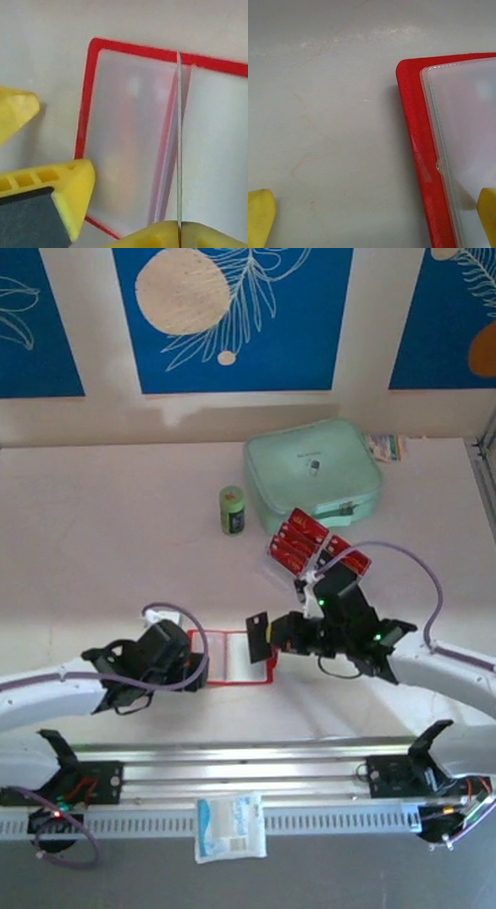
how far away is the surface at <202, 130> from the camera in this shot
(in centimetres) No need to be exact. 19
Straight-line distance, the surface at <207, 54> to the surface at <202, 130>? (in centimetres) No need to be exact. 4
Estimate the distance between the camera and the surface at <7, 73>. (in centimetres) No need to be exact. 36
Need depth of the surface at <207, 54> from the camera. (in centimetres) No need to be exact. 19
